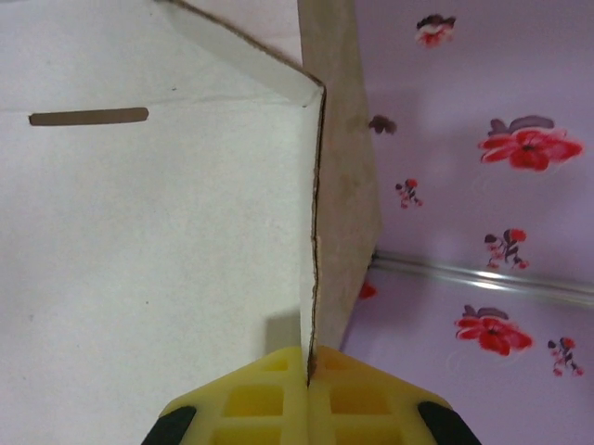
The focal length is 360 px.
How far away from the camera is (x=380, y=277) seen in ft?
2.47

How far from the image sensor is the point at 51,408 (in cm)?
11.1

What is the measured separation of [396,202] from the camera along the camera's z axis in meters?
0.65

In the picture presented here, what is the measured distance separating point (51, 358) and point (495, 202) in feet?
1.96

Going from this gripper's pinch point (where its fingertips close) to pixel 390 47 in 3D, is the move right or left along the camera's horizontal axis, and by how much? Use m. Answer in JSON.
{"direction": "right", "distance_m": 0.114}

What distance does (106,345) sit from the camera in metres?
0.11

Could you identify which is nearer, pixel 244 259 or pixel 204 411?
pixel 204 411

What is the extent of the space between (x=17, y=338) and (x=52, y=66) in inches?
3.41

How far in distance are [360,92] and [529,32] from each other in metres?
0.20

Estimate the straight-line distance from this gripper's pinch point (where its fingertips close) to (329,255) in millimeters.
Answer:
381

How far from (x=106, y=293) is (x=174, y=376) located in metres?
0.03

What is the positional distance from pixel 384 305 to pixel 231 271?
652 mm

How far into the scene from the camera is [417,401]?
6.3 cm

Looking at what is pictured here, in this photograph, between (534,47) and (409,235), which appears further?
(409,235)

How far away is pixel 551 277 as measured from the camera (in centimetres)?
62.7

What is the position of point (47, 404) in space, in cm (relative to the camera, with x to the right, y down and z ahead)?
(-7.8, 5.7, 11.1)

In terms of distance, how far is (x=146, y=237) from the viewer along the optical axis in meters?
0.11

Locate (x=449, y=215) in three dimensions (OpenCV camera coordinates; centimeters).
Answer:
(25.7, -1.3, 61.8)

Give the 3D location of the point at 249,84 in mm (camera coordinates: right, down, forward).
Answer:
(-14, -38, 99)

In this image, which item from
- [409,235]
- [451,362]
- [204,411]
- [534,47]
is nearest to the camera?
[204,411]

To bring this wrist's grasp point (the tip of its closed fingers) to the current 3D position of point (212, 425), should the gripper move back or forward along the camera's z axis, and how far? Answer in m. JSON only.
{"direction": "back", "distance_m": 0.035}

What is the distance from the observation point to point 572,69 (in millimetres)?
397

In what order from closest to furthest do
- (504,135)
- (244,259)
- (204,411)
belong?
(204,411)
(244,259)
(504,135)

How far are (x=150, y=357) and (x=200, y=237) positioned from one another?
3.8cm

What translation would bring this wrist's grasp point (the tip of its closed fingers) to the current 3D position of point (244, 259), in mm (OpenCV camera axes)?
(-17, -27, 4)

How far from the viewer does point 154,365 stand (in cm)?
10.4

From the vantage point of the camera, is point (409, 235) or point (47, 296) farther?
point (409, 235)
